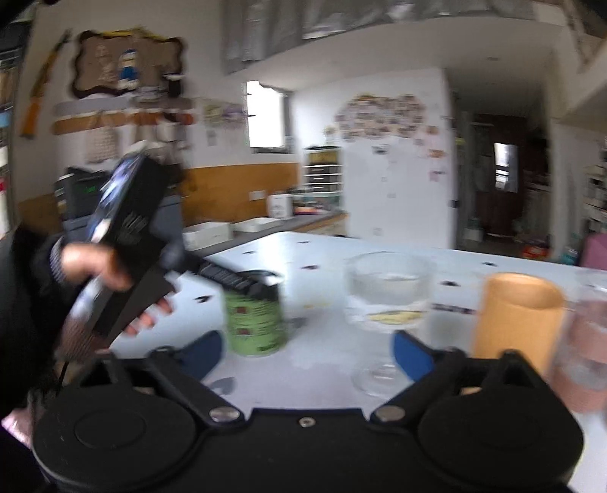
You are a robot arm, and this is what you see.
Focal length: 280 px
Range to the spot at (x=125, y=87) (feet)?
4.4 ft.
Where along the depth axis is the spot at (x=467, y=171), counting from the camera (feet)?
11.1 ft.
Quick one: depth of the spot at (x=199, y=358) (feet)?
0.3 ft.
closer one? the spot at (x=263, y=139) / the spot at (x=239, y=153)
The spot at (x=239, y=153).
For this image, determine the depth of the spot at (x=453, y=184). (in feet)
7.4 ft.
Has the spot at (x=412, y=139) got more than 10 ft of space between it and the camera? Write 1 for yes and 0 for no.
0
